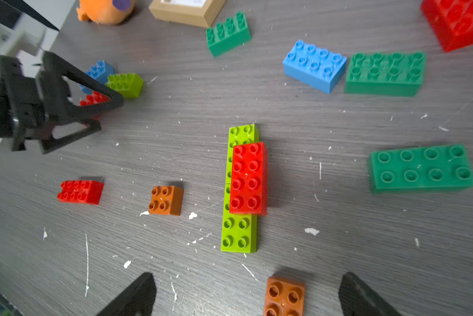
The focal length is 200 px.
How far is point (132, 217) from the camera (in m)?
0.28
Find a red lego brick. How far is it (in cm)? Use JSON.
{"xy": [463, 19], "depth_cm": 17.5}
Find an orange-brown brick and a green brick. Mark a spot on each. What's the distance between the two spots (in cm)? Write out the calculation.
Orange-brown brick: at (165, 204), depth ≈ 23.7 cm
Green brick: at (429, 168), depth ≈ 15.5 cm
Difference in the image plane ≈ 24.5 cm
Depth difference = 23.7 - 15.5 = 8.2 cm
Distance = sqrt(difference in the image plane^2 + depth difference^2) = sqrt(24.5^2 + 8.2^2) = 25.8 cm
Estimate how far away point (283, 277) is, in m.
0.19
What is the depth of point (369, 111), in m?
0.20
